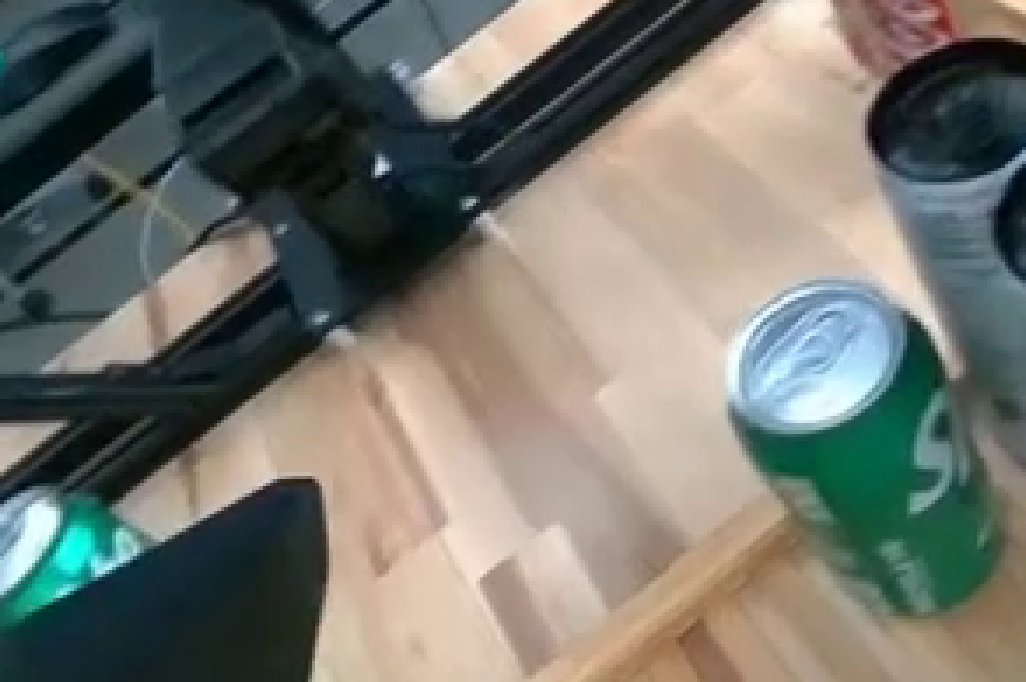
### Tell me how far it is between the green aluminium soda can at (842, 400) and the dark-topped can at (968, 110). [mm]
Around 88 millimeters, point to point.

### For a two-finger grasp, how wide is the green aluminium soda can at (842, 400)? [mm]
Roughly 56 millimeters.

